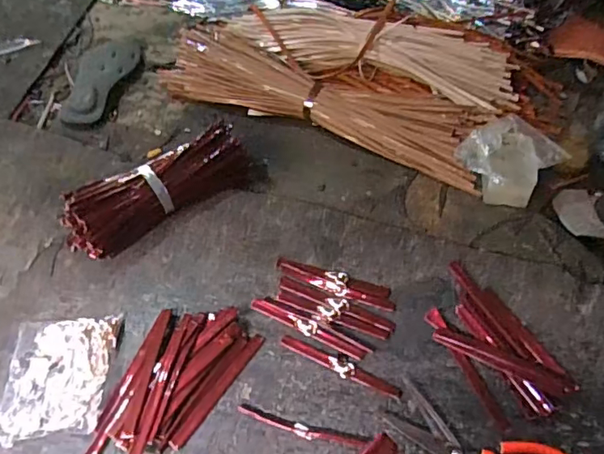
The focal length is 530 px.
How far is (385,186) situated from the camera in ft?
2.48

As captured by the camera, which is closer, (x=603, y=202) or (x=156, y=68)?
(x=603, y=202)

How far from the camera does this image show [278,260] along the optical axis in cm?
66.1

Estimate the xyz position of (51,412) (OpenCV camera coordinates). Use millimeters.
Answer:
(-264, 195, 560)

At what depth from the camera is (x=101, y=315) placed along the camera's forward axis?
2.096 feet

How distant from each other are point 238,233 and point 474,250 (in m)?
0.30

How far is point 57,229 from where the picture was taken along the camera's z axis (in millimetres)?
698

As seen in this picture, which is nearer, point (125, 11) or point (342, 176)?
point (342, 176)

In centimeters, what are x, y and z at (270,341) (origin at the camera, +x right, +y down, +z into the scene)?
(-3.6, 13.1, 60.6)

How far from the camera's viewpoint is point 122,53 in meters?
0.95

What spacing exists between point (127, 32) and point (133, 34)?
0.036 ft

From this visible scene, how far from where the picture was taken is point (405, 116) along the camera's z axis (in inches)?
32.03

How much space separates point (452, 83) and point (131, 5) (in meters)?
0.66

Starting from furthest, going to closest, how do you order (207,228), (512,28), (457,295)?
(512,28), (207,228), (457,295)

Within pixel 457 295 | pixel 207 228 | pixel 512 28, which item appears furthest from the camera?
pixel 512 28

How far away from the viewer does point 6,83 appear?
895mm

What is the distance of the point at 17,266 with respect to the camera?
67.5cm

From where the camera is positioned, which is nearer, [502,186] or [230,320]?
[230,320]

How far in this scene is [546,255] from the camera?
66.1cm

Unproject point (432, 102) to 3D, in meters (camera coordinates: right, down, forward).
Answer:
(0.201, -0.191, 0.816)

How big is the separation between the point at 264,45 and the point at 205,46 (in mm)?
97

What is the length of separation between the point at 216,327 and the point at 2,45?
2.345ft

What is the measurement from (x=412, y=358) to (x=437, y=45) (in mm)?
509
